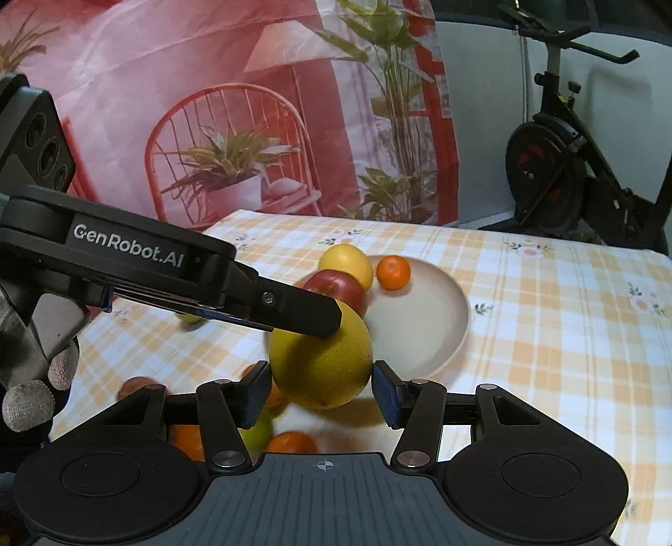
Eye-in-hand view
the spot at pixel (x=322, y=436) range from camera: 224 mm.
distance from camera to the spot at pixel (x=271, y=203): 779 mm.
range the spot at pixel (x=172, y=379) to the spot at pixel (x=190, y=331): 80 mm.
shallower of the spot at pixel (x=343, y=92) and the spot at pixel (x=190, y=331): The spot at pixel (x=190, y=331).
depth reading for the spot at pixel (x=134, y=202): 635 mm.
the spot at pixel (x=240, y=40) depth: 532 mm.
